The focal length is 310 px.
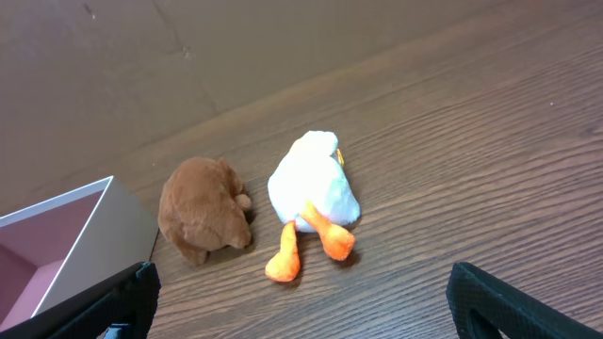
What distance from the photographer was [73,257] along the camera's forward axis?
257mm

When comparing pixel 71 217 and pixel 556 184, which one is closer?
pixel 556 184

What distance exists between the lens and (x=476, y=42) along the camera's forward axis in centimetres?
49.1

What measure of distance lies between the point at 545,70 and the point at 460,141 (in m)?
0.17

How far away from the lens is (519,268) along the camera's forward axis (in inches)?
8.68

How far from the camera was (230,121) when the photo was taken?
0.57 metres

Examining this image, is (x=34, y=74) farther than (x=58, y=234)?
Yes

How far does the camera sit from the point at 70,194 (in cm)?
34.8

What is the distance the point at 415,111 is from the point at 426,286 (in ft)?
0.81

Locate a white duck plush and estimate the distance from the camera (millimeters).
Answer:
(313,192), 271 millimeters

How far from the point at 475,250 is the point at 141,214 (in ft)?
1.16

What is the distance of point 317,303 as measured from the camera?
0.823 feet

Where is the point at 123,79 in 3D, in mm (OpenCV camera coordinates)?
(-316, -160, 548)

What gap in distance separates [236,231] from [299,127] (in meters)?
0.22

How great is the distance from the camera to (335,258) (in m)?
0.26

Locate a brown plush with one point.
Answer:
(203, 209)

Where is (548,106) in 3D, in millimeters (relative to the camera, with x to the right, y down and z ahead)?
(274, -67, 331)

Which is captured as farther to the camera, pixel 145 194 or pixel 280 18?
pixel 280 18

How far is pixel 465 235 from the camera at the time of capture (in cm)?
25.3
